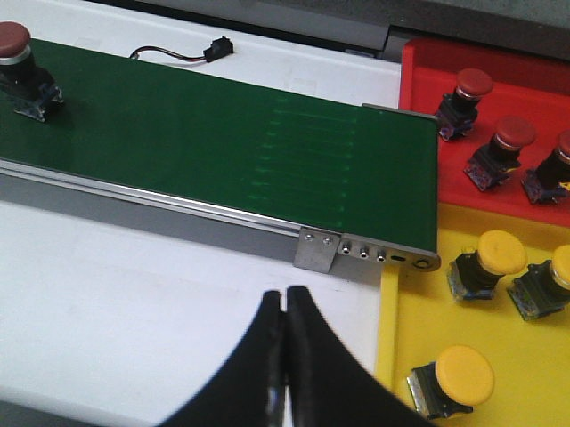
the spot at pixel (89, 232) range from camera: 41.2 cm
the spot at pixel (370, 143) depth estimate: 40.5 cm
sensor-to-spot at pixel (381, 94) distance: 54.3 cm
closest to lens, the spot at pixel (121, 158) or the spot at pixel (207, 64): the spot at pixel (121, 158)
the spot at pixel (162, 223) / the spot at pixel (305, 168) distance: 15.0 cm
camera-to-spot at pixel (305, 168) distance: 38.4 cm
